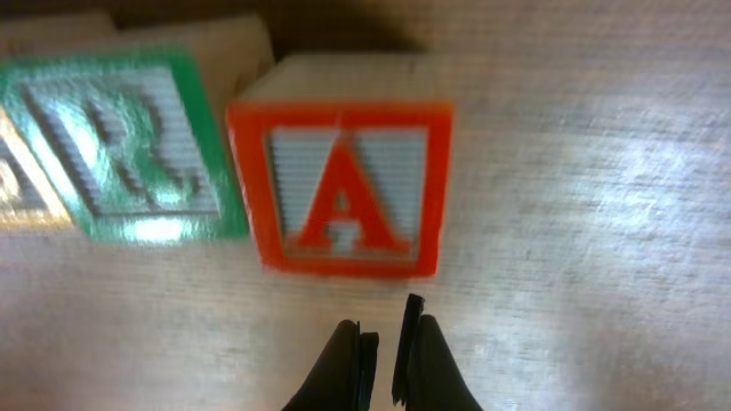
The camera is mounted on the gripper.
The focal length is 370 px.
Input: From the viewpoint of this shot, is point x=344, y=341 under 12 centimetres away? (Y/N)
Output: Y
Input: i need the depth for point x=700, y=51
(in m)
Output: ~0.07 metres
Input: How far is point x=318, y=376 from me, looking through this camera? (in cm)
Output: ~6 centimetres
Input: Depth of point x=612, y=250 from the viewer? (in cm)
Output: ~9 centimetres
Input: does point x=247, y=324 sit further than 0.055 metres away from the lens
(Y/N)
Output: Y
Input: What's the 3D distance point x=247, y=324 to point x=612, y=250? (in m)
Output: ~0.11 metres
